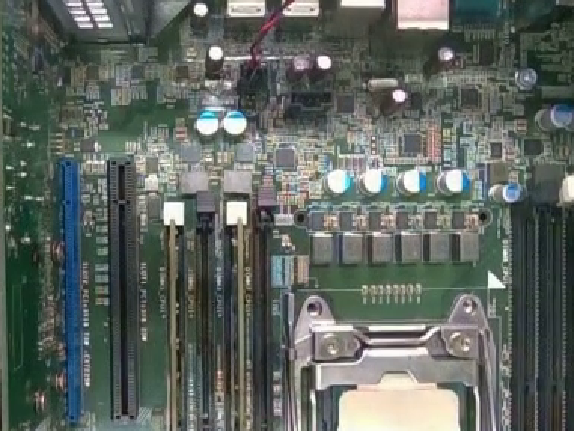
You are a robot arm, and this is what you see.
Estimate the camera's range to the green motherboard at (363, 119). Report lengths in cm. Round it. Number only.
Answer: 22
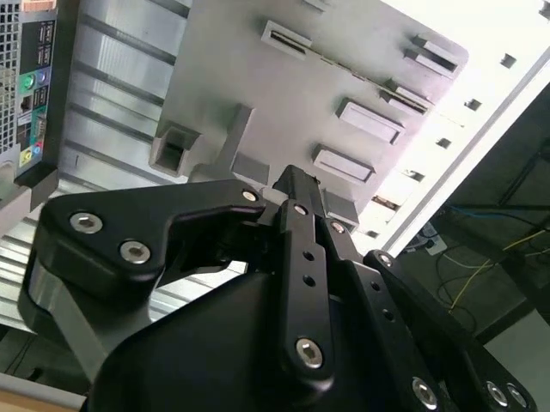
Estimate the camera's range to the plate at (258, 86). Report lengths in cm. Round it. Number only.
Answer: 29
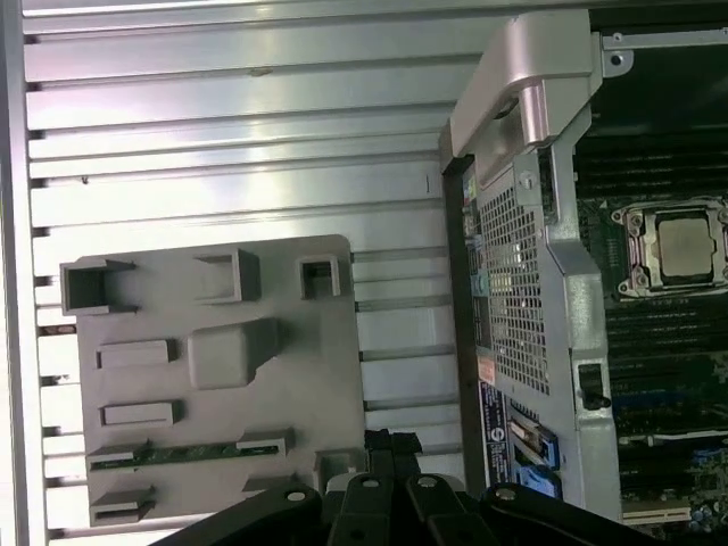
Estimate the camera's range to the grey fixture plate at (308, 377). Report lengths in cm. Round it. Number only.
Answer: 35
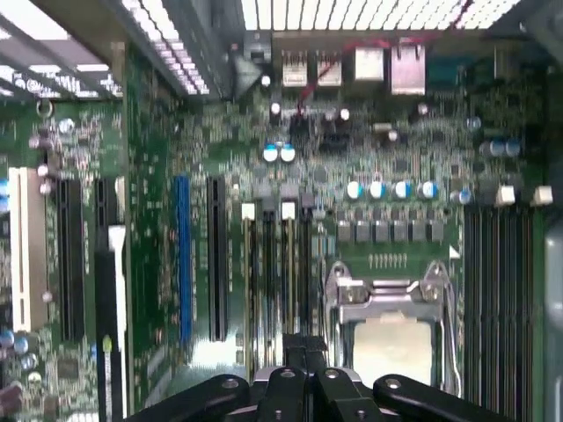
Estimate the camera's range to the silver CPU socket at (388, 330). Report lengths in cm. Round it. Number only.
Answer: 19
